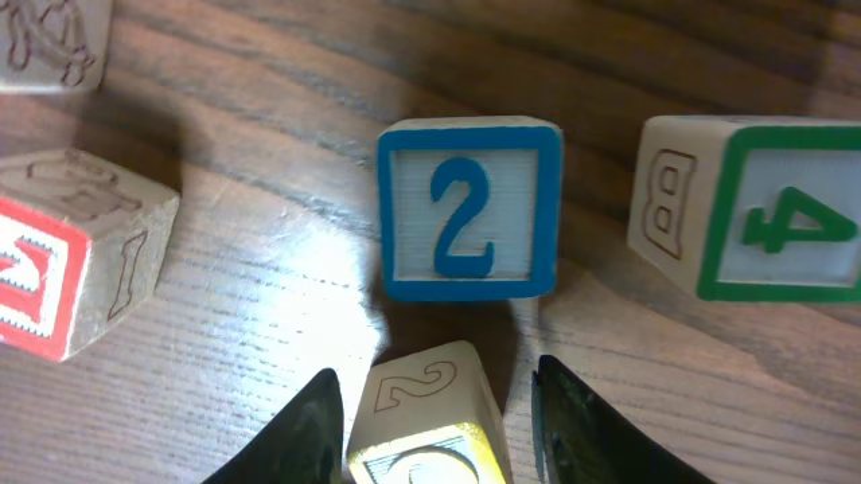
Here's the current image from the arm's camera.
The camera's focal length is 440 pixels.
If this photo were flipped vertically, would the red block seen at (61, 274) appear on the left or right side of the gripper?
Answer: left
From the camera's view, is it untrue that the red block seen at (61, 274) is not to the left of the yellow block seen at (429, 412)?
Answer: yes
